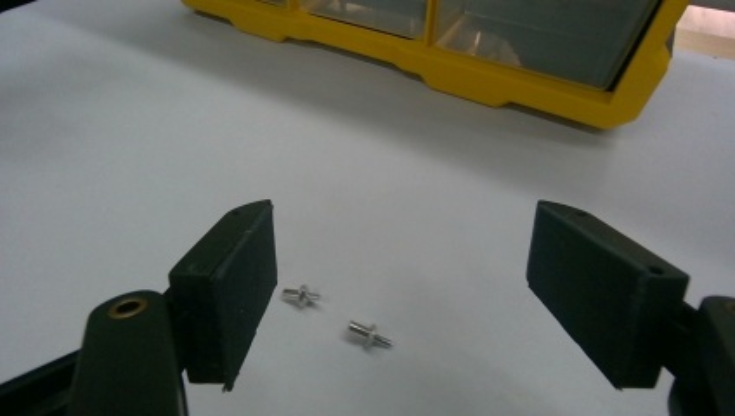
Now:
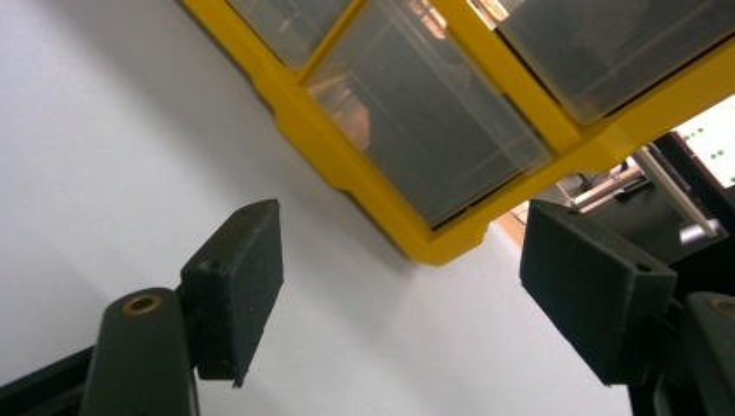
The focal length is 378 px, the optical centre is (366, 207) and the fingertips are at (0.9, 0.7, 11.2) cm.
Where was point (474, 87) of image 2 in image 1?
out of view
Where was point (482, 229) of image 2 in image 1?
[662, 57]
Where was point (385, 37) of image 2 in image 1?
out of view
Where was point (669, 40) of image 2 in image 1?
out of view
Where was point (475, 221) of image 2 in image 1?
[645, 55]
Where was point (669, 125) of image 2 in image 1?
out of view
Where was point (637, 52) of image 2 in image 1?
out of view
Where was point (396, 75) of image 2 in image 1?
out of view
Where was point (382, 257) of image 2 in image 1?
[569, 141]
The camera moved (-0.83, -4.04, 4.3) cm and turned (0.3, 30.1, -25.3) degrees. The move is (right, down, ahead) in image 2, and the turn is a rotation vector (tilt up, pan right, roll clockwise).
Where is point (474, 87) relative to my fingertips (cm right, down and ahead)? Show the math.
Match in image 1: out of view, so can't triangulate
Estimated depth ≈ 17.6 cm
Right of the camera = (x - centre x) * depth / focal length = (474 - 366) * 17.6 / 378 = 5.0 cm
Down from the camera = (y - centre y) * depth / focal length = (87 - 207) * 17.6 / 378 = -5.6 cm
Offset = (right, down, depth) - fingertips = (5.0, -5.6, 17.6) - (0.9, 0.7, 11.2) = (4.1, -6.3, 6.4) cm
Would closing now pinch that exact spot? no
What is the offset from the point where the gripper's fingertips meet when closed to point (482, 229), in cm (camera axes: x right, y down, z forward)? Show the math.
Match in image 1: (662, 57)
Lens distortion: small
Corrected for the turn = (662, 57) rotated by (-0.3, -30.1, 25.3) degrees = (448, 164)
Disparity in y = 164 - 229 = -65 px
Pixels from centre = 164 - 207 = -43 px
Depth = (focal length * move down - pixels from centre * move ahead) / disparity = (378 * (-4.04) - (-43) * 4.3) / (-65) = (-1527.12 - (-184.9)) / (-65) = -1342.22 / (-65) = 20.6 cm
Right of the camera = (x - centre x) * depth / focal length = (482 - 366) * 20.6 / 378 = 6.3 cm
Down from the camera = (y - centre y) * depth / focal length = (229 - 207) * 20.6 / 378 = 1.2 cm
Offset = (right, down, depth) - fingertips = (6.3, 1.2, 20.6) - (0.9, 0.7, 11.2) = (5.4, 0.5, 9.4) cm
Would closing now pinch that exact spot? no
